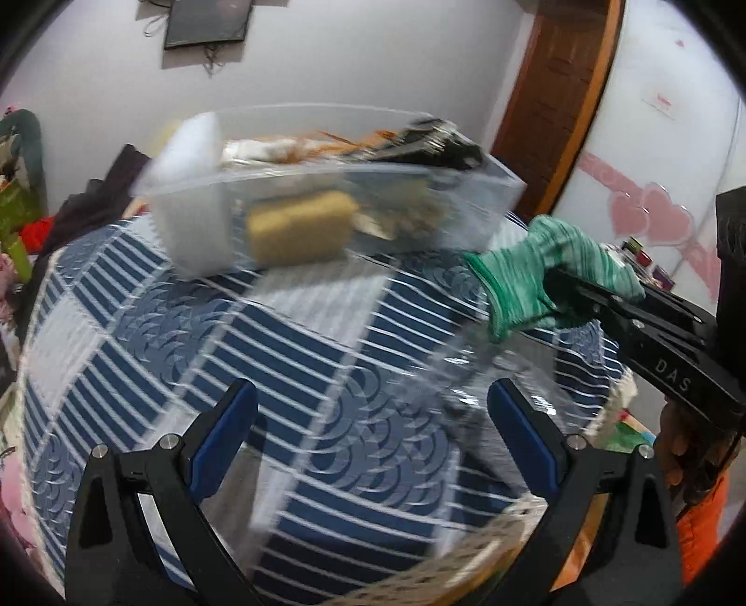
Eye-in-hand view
Depth reading at the tan sponge? -> The estimated depth of the tan sponge from the camera is 16.5 centimeters.
Let's figure out how wide the tan sponge is. -> To fit around the tan sponge, the fingers should spread 6.7 centimeters.
Find the depth of the white foam block. -> The camera depth at the white foam block is 12.7 centimeters.
Where along the depth axis is the tablecloth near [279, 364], counting from the camera? -> The photo places the tablecloth at a depth of 14.3 centimeters.
